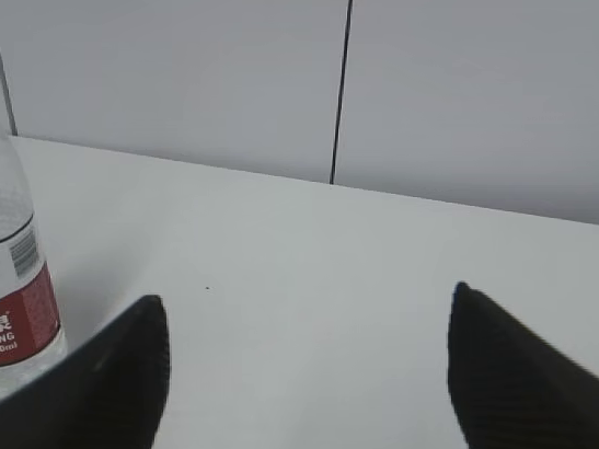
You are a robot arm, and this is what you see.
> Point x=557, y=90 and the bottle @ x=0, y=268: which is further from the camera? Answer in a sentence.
The more distant is point x=557, y=90.
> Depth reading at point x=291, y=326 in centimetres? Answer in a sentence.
That's 42.6 cm.
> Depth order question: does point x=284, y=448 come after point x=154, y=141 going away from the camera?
no
